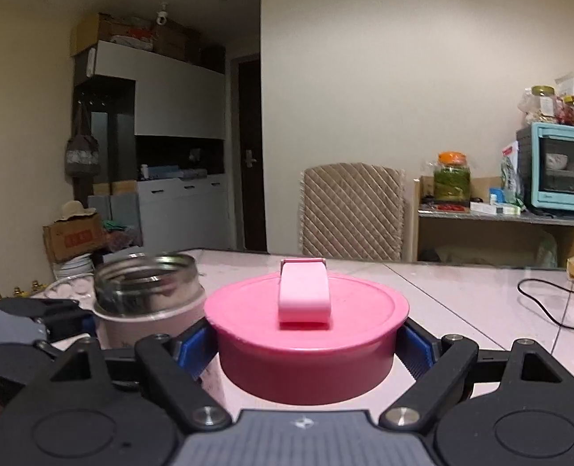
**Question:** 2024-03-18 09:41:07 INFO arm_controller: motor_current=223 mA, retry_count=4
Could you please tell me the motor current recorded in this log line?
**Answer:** The recorded motor current is 223 mA.

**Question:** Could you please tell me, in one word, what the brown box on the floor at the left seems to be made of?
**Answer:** Cardboard

**Question:** how far between point (557, 145) and the jar at (149, 303)
Use a full sentence.
**Answer:** Point (557, 145) and the jar at (149, 303) are 119.6 cm apart.

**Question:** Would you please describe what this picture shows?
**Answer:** A black gripper holds a round pink object above a pale tabletop, with a metal-rimmed container to the left and a chair, shelves and cabinets in the background.

